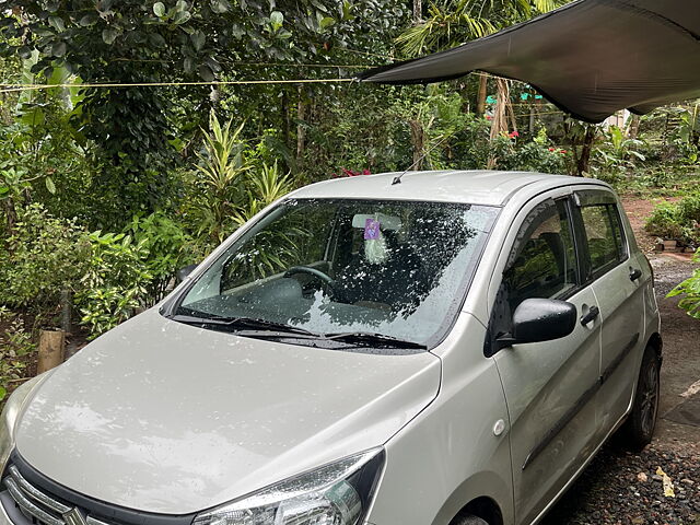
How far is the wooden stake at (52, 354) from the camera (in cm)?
440.2
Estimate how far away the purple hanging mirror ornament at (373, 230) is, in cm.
295.3
